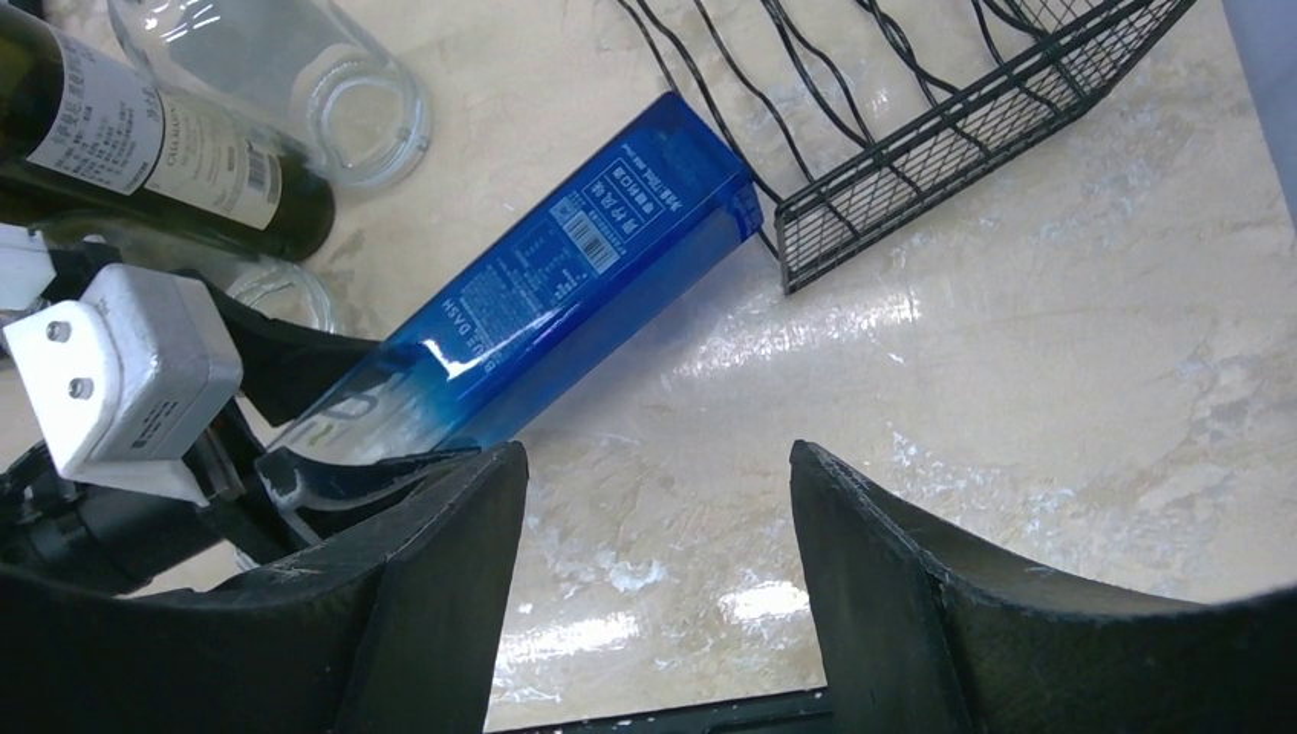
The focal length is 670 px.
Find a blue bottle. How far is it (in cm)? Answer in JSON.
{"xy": [646, 217], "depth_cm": 28.3}
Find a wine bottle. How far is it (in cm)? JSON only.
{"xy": [115, 144], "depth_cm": 30.8}
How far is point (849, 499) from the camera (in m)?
0.107
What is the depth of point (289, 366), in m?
0.288
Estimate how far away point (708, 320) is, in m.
0.401
